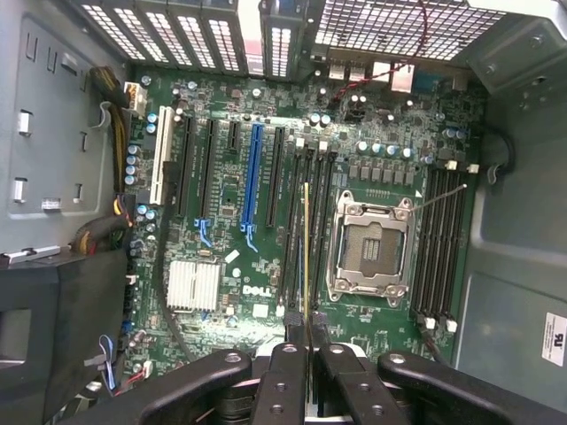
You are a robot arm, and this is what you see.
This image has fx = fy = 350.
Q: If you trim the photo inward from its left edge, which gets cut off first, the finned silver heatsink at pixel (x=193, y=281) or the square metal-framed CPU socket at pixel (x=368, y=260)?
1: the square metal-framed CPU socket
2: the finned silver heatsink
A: 2
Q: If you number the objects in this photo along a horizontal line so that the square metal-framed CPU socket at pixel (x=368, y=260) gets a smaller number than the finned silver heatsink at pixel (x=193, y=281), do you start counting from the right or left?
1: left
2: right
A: 2
